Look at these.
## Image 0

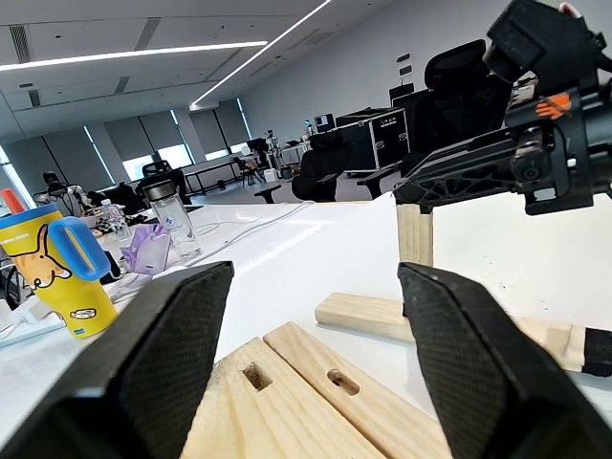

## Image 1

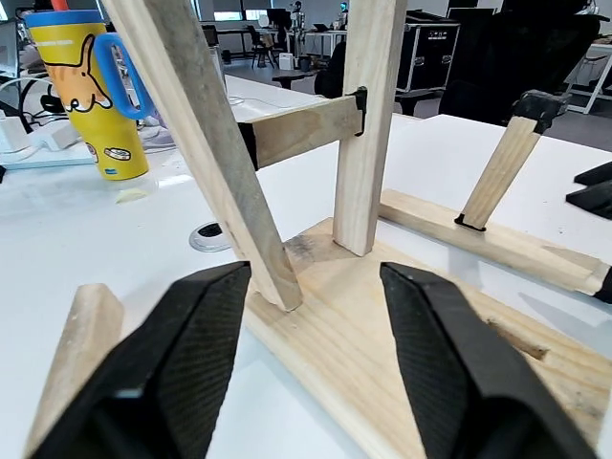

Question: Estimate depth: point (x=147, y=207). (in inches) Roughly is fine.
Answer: About 15 inches from the camera.

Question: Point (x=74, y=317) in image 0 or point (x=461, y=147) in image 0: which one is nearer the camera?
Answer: The closer one is point (x=461, y=147) in image 0.

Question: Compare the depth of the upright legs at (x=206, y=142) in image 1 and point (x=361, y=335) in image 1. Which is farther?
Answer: That would be point (x=361, y=335) in image 1.

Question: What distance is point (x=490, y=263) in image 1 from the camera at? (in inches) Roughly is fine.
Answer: Looks like 11 inches.

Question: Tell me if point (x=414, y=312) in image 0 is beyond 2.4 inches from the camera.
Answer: yes

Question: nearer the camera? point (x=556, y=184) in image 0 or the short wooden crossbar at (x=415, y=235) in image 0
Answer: The nearer one is point (x=556, y=184) in image 0.

